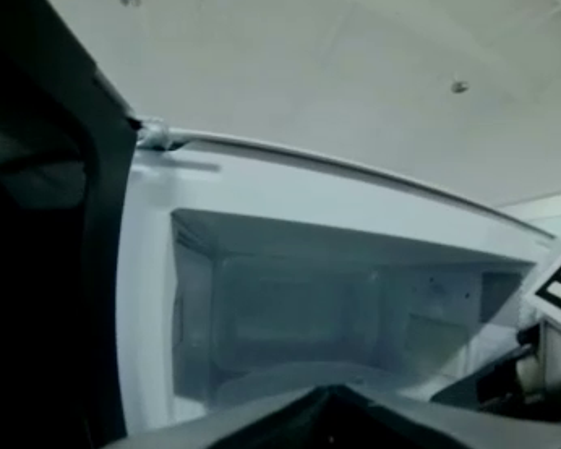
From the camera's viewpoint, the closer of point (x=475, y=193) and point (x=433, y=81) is point (x=433, y=81).
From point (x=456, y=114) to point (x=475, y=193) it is 1.20 metres.
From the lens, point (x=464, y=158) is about 3.15 metres away.
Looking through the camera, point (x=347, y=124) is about 3.62 metres away.
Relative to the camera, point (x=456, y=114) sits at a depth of 2.90 metres.
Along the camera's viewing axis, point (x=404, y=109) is 3.10 metres out.
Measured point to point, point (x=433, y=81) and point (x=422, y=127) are 0.92 metres apart.
